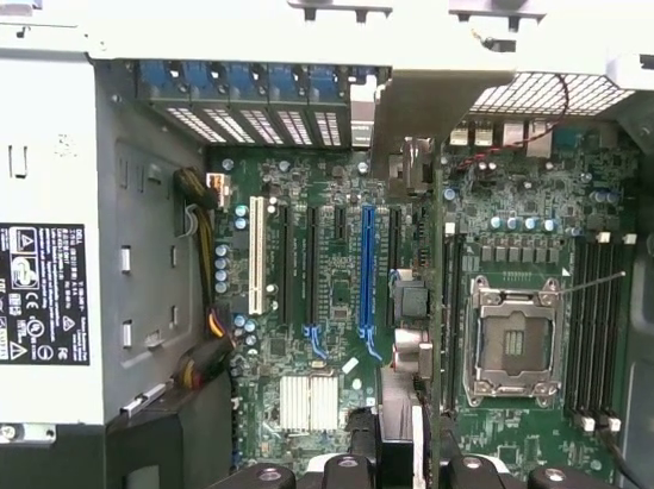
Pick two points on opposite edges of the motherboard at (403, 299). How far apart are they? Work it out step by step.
Actual span ≈ 31.8 cm
Opposite edges: (217, 295), (627, 304)
Span in the image = √((627 − 217)² + (304 − 295)²) = 410 px
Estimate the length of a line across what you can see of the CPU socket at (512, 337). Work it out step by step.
Actual span ≈ 8.3 cm
Opposite edges: (511, 396), (514, 290)
Span in the image = √((514 − 511)² + (396 − 290)²) = 106 px
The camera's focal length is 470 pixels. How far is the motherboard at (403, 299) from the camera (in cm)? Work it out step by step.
Depth = focal length × actual span / span in the image = 470 × 31.8 / 410 = 36.5 cm
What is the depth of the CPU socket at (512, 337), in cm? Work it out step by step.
Depth = focal length × actual span / span in the image = 470 × 8.3 / 106 = 36.8 cm
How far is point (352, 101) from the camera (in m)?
0.24
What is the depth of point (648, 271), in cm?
35.0
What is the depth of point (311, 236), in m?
0.35
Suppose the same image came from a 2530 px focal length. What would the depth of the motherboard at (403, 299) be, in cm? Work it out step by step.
Depth = focal length × actual span / span in the image = 2530 × 31.8 / 410 = 196.2 cm
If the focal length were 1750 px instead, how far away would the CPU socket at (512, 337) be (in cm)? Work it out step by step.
Depth = focal length × actual span / span in the image = 1750 × 8.3 / 106 = 137.0 cm
